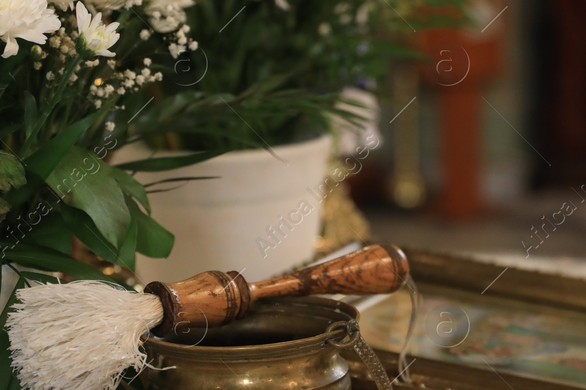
Q1. the white ceramic flower pot located at column 240, row 212 further than 10 feet from cam
Answer yes or no.
A1. No.

Q2. How far is the spot at column 32, row 59 located from the white ceramic flower pot located at column 240, row 212 in feet? Round it.
A2. 1

Q3. Tell me how far into the scene the white tassel brush located at column 119, row 322 sits, measured from the camera. Give it in feet. Round it.
A3. 5

